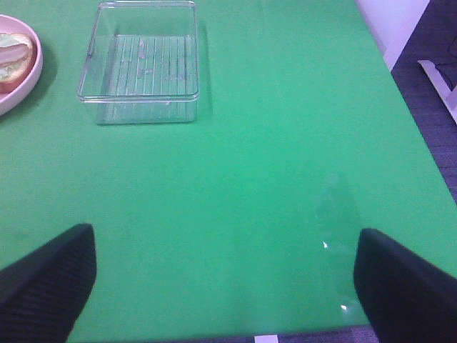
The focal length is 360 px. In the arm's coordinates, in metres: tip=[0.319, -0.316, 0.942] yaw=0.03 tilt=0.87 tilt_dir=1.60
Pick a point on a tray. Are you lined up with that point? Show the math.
Tray: at (139, 60)
Where the gripper would land if it went straight down: (222, 316)
Offset right in the image ≈ -0.113 m
Offset up in the image ≈ 0.327 m
Image right, in the arm's axes = (cos(yaw), sin(yaw)) = (cos(0.03), sin(0.03)) = (1.000, 0.030)
Image up, in the arm's axes = (-sin(yaw), cos(yaw)) = (-0.030, 1.000)
Move = offset right × image right + offset up × image up = -0.113 × (1.000, 0.030) + 0.327 × (-0.030, 1.000) = (-0.123, 0.324) m
New position = tip + move = (0.319, -0.316) + (-0.123, 0.324) = (0.196, 0.008) m
Length of the move = √((-0.123)² + 0.324²) = 0.347 m
Lined up (within 0.02 m)? 0.347 ≥ 0.02, so no
